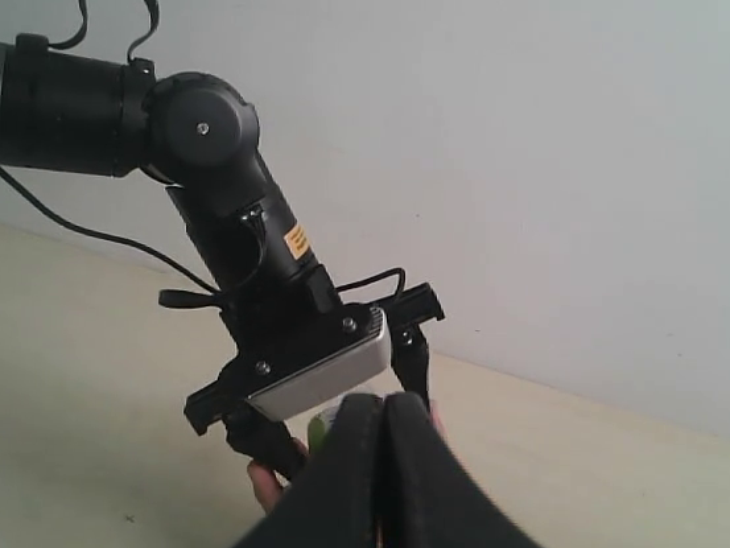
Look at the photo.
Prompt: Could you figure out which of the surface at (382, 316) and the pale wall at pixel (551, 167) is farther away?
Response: The pale wall at pixel (551, 167)

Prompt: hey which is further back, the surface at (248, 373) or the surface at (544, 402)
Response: The surface at (544, 402)

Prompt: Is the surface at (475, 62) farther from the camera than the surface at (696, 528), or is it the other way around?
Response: The surface at (475, 62)

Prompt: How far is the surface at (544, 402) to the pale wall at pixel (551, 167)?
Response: 25.2 centimeters

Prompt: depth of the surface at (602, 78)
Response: 61.4 centimeters

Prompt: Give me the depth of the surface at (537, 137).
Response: 65.4 centimeters

